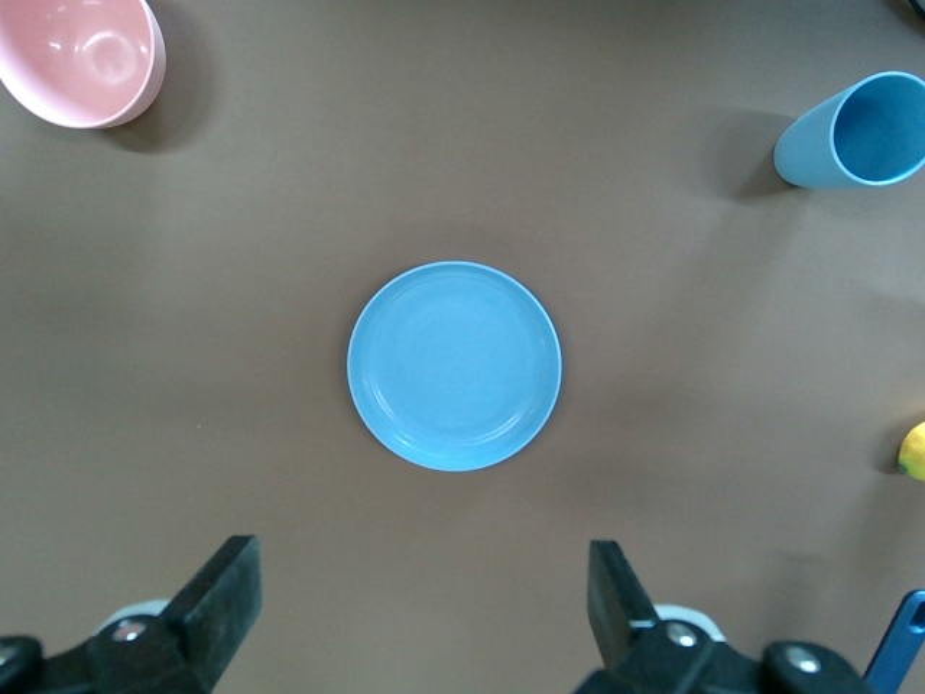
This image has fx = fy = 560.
In this shot, the vertical image direction of the small pink bowl at [81, 61] with respect to the blue plate at [454, 357] is up.
The way the blue plate at [454, 357] must go, vertically in the frame, to land at the blue cup is up.
Which way the small pink bowl at [81, 61] moves to reach the blue plate at [454, 357], left or right in the image: right.
Since the blue cup won't move, the small pink bowl at [81, 61] must go to the right in the image to meet it.
